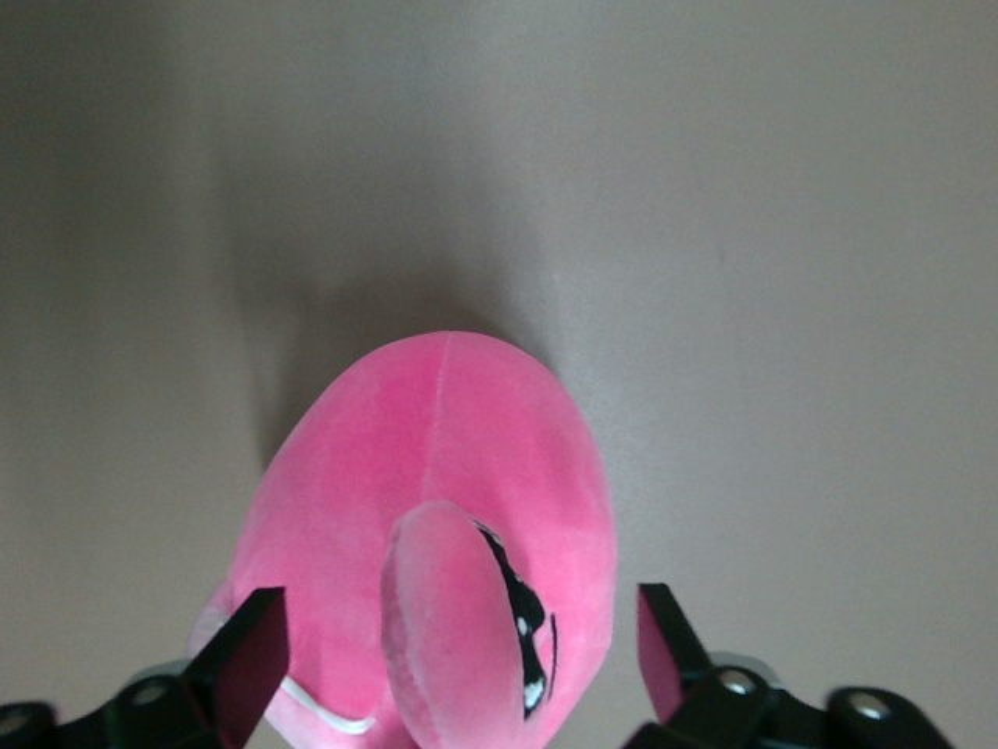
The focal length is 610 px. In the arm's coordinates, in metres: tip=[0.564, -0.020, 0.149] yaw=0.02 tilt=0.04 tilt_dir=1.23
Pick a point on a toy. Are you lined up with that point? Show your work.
Toy: at (421, 486)
Spot straight below the gripper: (462, 596)
Error right in the image ≈ -0.012 m
Error up in the image ≈ 0.025 m
Image right, in the arm's axes = (cos(yaw), sin(yaw)) = (cos(0.02), sin(0.02)) = (1.000, 0.020)
Image up, in the arm's axes = (-sin(yaw), cos(yaw)) = (-0.020, 1.000)
Move = error right * image right + error up * image up = -0.012 * (1.000, 0.020) + 0.025 * (-0.020, 1.000) = (-0.013, 0.025) m
New position = tip + move = (0.564, -0.020) + (-0.013, 0.025) = (0.551, 0.005) m
Length of the move = sqrt((-0.013)^2 + 0.025^2) = 0.028 m
Lined up (within 0.02 m)? 0.028 >= 0.02, so no
